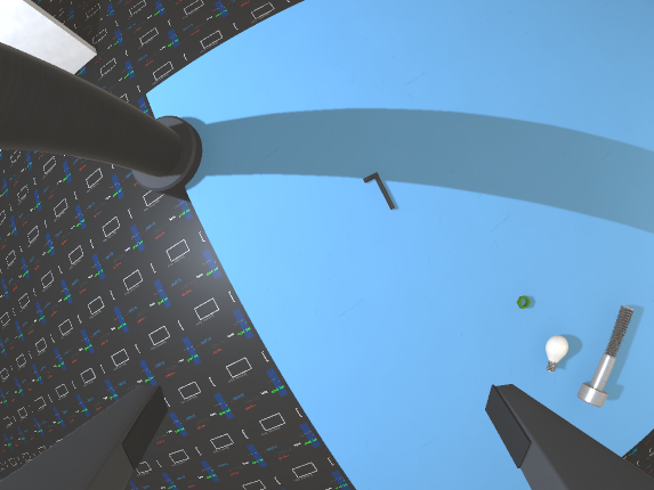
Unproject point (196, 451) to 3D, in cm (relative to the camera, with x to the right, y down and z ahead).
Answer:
(-44.3, 70.1, 101.8)

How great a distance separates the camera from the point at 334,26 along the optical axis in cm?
37.0

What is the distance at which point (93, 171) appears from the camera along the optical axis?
3.515 feet

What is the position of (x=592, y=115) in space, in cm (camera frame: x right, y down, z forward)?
(33.2, -16.3, 34.0)

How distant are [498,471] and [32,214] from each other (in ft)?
5.378

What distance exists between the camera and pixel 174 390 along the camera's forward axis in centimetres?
102.8

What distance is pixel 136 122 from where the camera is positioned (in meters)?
0.262

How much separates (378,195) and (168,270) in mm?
876

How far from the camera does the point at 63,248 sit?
107.8cm

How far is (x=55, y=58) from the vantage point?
95.6 cm

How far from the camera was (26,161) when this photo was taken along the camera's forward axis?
111.1 centimetres

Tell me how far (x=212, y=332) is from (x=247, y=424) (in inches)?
12.36

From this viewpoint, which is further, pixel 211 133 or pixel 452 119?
pixel 211 133

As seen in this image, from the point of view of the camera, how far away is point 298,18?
0.374 m

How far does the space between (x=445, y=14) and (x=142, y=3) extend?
133.6 centimetres
